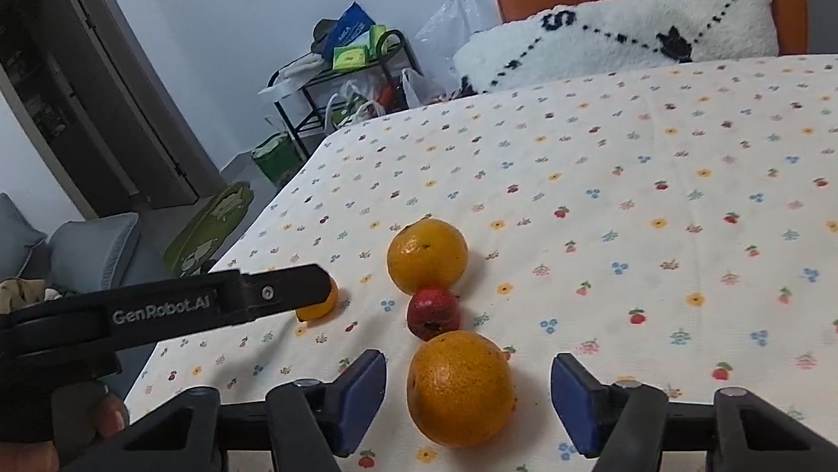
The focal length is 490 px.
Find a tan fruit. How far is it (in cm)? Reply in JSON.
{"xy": [458, 380], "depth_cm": 15.7}
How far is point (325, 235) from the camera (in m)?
0.327
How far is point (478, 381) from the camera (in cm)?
15.6
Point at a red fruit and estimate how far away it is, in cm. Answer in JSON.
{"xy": [433, 313], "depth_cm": 20.9}
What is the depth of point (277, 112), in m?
2.081
